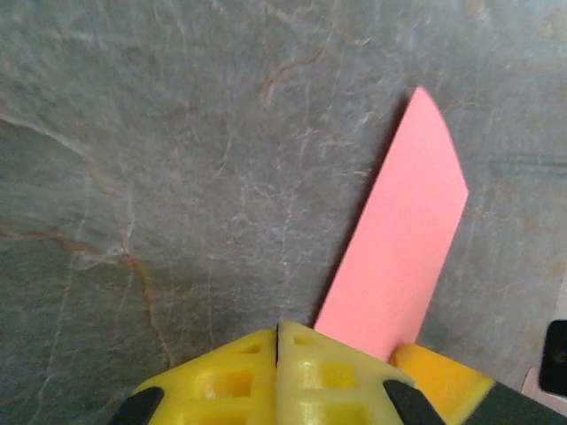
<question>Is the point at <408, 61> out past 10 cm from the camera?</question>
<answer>Yes.</answer>
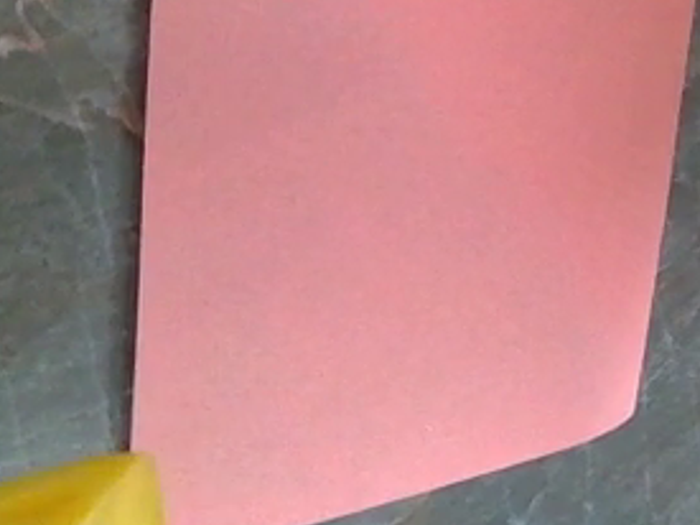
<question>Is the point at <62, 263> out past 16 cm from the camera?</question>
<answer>No.</answer>
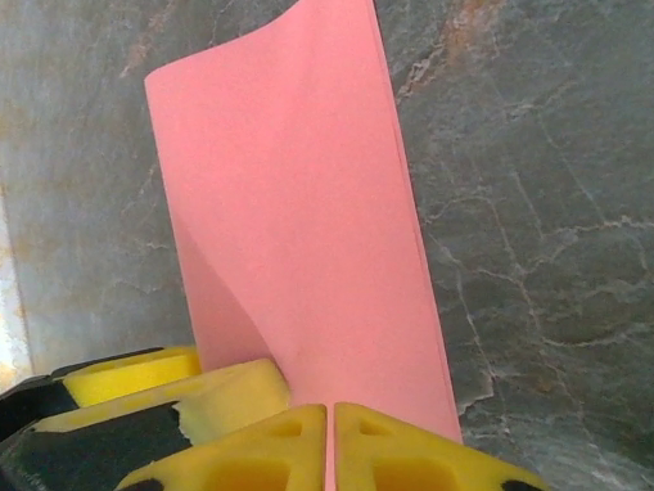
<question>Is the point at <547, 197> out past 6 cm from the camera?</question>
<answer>Yes.</answer>
